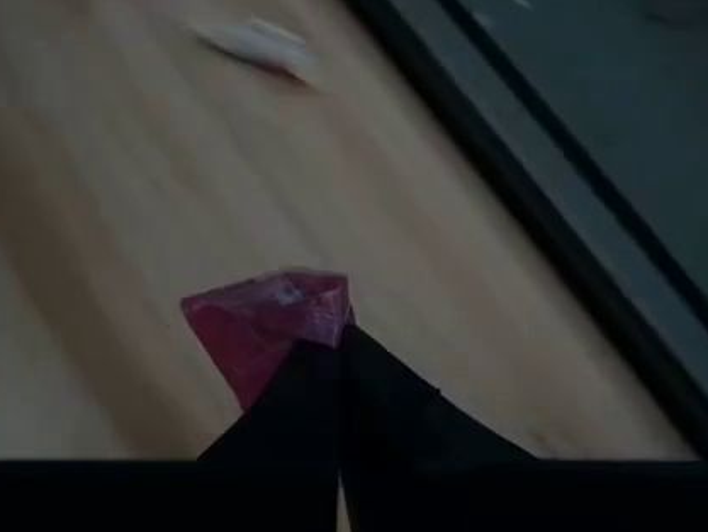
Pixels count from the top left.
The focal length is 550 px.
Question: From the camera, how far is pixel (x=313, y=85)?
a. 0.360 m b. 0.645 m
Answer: a

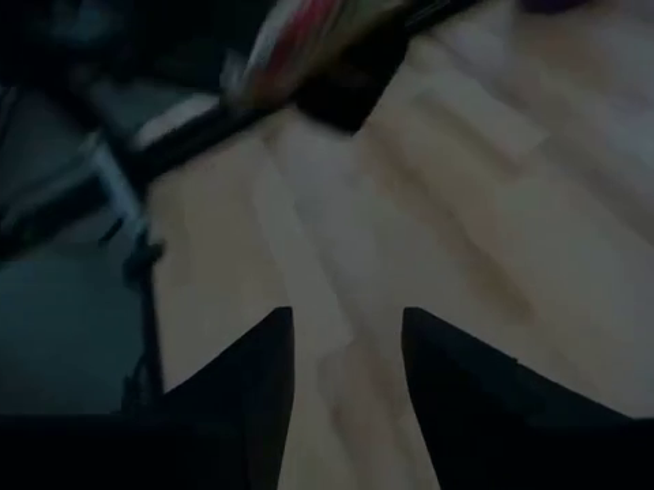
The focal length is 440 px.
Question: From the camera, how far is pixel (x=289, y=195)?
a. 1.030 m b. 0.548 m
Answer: b

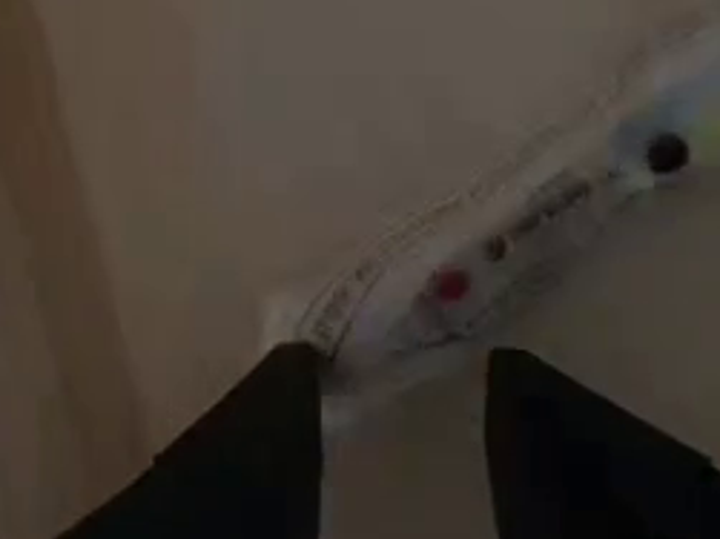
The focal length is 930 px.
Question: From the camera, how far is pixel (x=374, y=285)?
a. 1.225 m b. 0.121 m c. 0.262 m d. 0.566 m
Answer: b

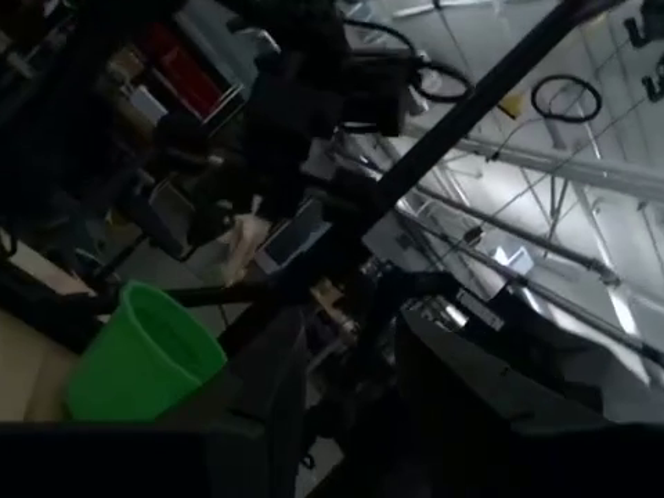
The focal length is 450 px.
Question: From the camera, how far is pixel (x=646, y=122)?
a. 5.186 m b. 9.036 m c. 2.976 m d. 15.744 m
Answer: c

